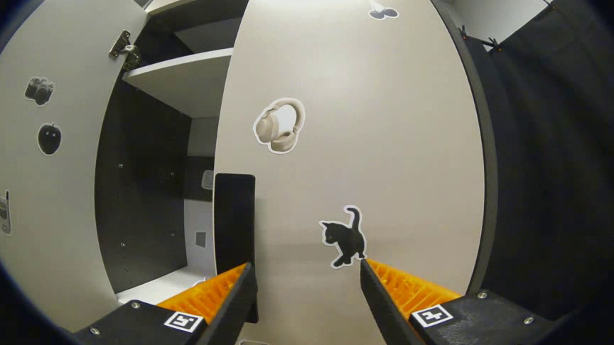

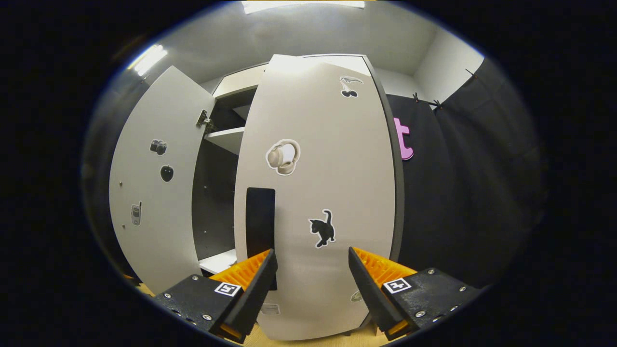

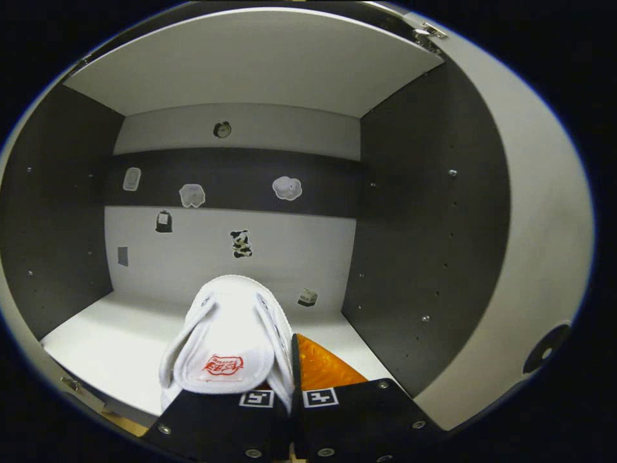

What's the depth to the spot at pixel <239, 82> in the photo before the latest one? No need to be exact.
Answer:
15 inches.
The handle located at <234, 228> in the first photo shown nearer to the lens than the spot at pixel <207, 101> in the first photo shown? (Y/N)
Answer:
Y.
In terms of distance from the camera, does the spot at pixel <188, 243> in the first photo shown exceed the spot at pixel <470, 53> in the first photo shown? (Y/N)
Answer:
N.
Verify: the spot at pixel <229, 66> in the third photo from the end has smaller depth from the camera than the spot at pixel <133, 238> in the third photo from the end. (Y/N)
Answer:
Y.
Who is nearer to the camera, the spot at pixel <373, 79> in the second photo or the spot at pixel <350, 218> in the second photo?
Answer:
The spot at pixel <350, 218> in the second photo.
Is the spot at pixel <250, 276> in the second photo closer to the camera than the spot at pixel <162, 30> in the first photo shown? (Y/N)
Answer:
Y.
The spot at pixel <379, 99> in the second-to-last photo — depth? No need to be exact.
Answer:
11 inches.
